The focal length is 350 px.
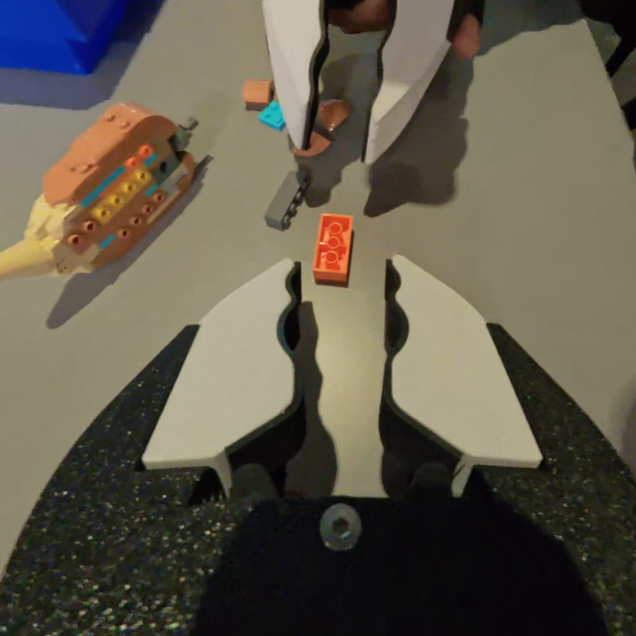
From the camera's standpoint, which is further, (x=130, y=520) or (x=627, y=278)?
(x=627, y=278)

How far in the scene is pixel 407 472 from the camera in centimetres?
14.4

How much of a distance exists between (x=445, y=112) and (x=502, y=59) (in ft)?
0.221

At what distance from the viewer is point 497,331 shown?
0.088m

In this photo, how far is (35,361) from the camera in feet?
0.555

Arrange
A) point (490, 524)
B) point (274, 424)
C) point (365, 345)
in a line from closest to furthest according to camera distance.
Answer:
point (490, 524) → point (274, 424) → point (365, 345)

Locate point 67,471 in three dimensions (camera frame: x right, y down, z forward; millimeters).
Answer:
(-42, 26, 67)

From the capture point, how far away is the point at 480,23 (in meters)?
0.137

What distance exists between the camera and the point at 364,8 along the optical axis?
0.552 feet

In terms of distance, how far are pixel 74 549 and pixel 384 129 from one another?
15.6cm

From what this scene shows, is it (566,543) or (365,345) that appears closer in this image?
(566,543)

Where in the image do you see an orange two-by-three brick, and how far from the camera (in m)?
[333, 248], 0.166 m

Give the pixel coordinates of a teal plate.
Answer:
(272, 115)

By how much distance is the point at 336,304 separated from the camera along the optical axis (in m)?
0.168

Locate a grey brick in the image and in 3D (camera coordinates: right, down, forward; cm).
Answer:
[288,202], at (-1.4, -6.1, 18.0)

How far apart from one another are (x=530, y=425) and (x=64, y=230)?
0.175 metres

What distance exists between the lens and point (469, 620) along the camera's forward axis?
0.044 metres

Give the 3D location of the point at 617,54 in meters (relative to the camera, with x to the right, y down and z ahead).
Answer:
(0.625, -0.548, 0.635)

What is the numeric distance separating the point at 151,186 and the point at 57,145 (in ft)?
0.289

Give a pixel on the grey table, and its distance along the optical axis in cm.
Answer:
(492, 231), 17.5 cm

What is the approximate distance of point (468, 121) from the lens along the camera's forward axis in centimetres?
20.0
